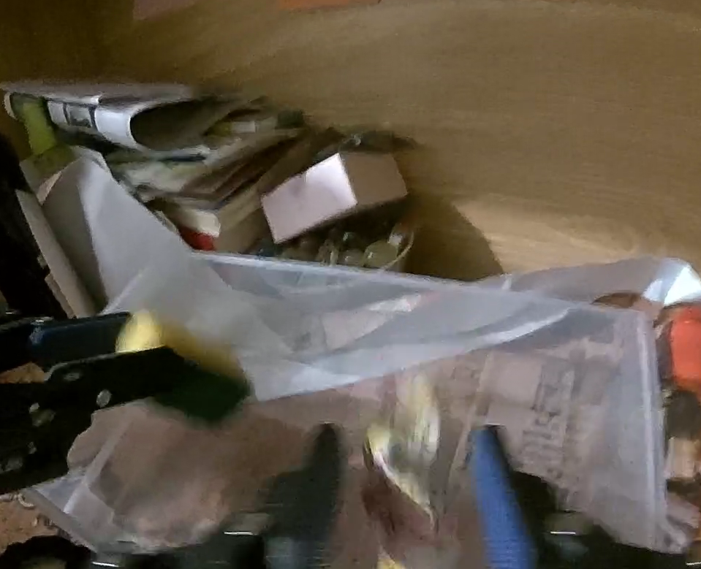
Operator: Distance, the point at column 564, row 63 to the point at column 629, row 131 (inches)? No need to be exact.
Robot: 2 inches
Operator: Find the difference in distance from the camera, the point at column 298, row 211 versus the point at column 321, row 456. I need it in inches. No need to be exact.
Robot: 7 inches
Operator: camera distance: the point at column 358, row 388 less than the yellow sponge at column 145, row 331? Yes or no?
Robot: no
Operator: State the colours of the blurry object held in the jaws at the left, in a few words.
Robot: Yellow and dark green
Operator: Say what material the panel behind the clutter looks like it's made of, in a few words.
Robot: Light brown wood
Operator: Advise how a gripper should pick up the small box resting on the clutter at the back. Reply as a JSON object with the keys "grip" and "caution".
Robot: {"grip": "close gently on two opposite sides of the box", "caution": "lift it slowly so the items around and beneath it don't shift"}
